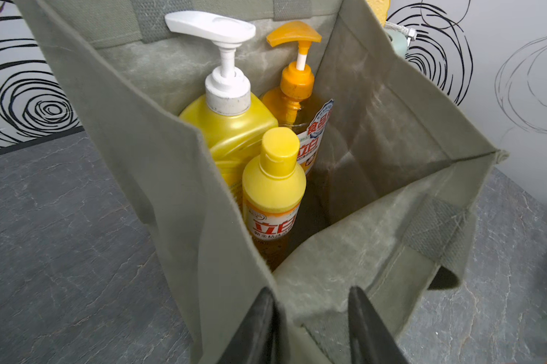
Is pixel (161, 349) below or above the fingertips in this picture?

Pixel (161, 349) appears below the fingertips in the picture.

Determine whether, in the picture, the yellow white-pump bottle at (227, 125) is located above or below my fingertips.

The yellow white-pump bottle at (227, 125) appears above the fingertips in the picture.

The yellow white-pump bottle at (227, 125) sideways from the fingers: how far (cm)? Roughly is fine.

7 centimetres left.

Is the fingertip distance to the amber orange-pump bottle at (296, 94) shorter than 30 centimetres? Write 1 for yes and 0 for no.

1

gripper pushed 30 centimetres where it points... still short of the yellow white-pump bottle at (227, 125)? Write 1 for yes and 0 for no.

0

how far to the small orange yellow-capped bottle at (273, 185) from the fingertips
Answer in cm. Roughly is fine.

10 centimetres, roughly.

